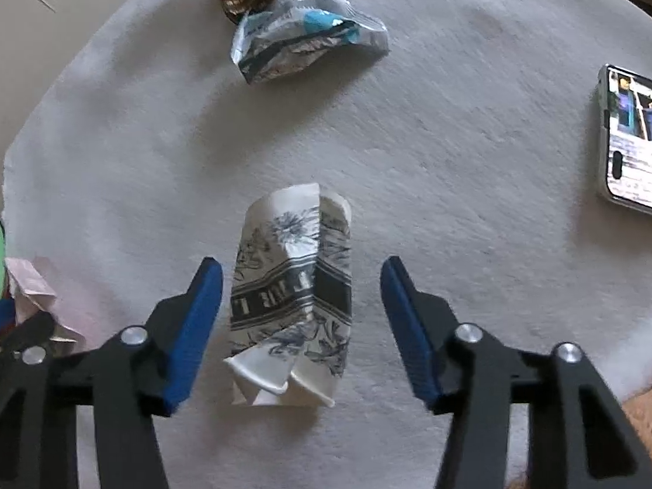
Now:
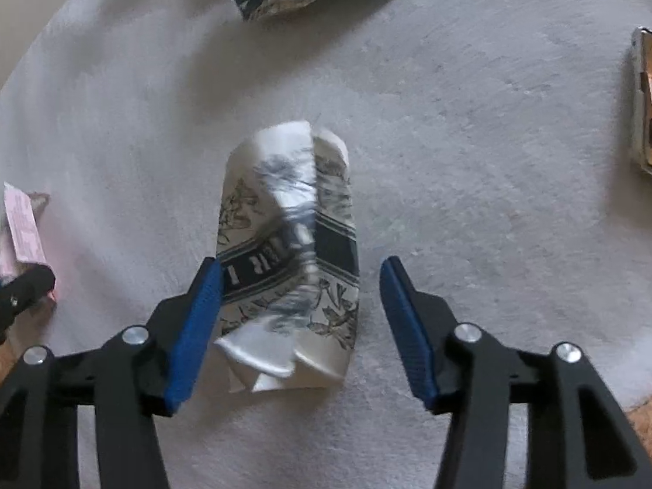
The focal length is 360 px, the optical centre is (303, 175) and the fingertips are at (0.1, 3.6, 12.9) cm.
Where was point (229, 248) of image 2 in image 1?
[243, 283]
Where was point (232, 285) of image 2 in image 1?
[244, 314]
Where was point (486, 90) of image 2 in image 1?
[463, 141]
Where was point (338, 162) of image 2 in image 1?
[341, 219]
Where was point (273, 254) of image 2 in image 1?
[279, 293]
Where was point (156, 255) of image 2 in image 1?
[173, 286]
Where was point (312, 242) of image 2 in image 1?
[312, 286]
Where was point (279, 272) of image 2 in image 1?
[283, 308]
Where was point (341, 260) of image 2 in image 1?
[336, 301]
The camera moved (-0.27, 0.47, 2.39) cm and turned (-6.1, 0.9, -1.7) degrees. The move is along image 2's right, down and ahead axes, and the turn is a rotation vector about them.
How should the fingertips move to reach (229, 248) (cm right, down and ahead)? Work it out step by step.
In image 1: (243, 283)
Lens distortion: small
With the camera's turn undone = (243, 283) rotated by (6.1, -0.9, 1.7) degrees = (236, 241)
Parallax in x = 236 - 229 = 7 px, too small to triangulate
Depth ≈ 12.2 cm
Right of the camera ≈ -2.6 cm
Down from the camera ≈ 2.6 cm
From the fingertips = (right, down, depth) - fingertips = (-2.6, 2.6, 12.2) - (0.1, 3.6, 12.9) = (-2.7, -1.0, -0.7) cm
Would the fingertips close on that exact spot? maybe
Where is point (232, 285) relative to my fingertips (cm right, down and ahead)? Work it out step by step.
In image 1: (244, 314)
Lens distortion: too large to triangulate
Depth ≈ 11.8 cm
Right of the camera ≈ -2.4 cm
Down from the camera ≈ 3.8 cm
From the fingertips = (right, down, depth) - fingertips = (-2.4, 3.8, 11.8) - (0.1, 3.6, 12.9) = (-2.5, 0.2, -1.1) cm
Would the fingertips close on that exact spot? maybe
